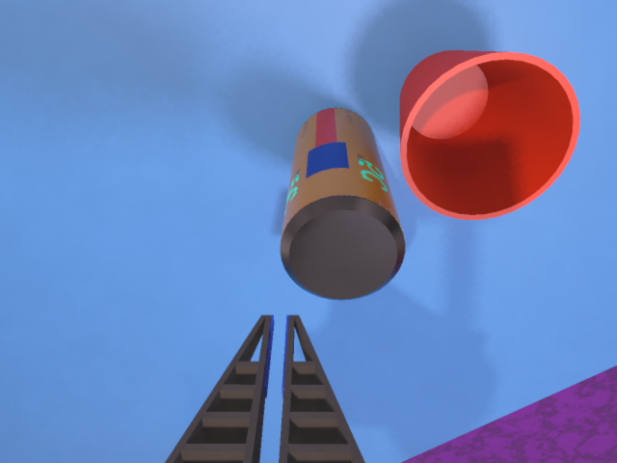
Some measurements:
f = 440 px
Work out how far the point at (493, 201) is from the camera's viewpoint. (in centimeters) 23.0
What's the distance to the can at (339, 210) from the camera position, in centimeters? 17.0
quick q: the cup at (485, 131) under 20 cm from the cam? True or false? false
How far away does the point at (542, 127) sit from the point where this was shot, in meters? 0.222
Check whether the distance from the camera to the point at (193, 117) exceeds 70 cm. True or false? false
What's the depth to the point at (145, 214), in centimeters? 32.8
